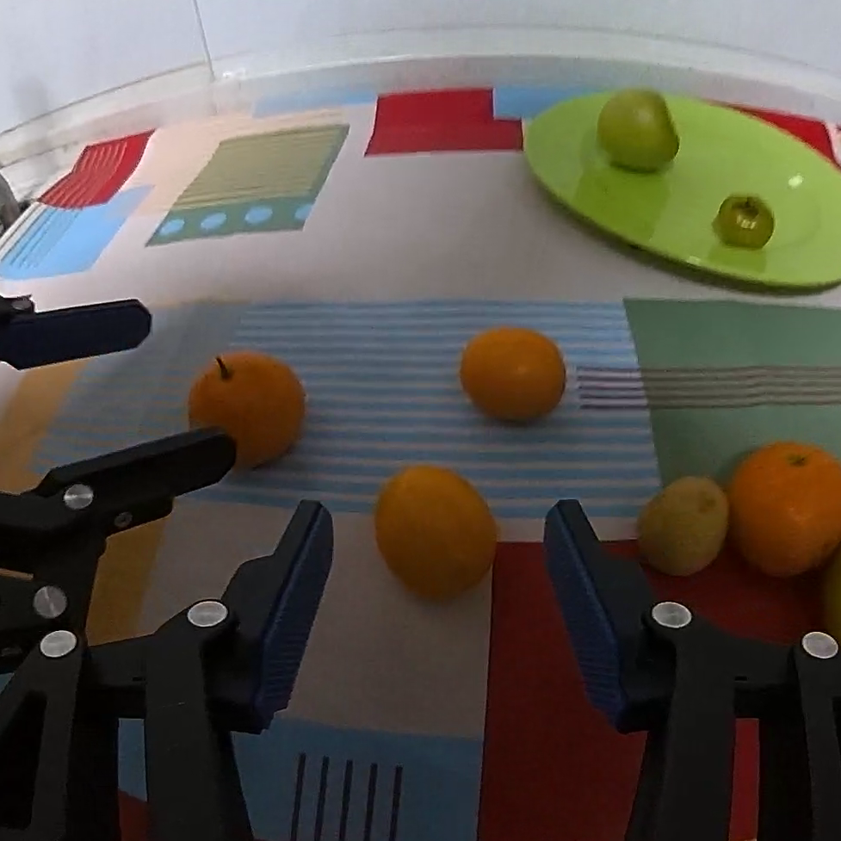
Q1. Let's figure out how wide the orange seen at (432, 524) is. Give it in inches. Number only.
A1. 1.2

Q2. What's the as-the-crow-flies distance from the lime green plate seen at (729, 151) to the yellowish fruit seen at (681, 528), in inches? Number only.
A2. 11.3

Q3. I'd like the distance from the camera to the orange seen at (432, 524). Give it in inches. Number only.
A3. 5.2

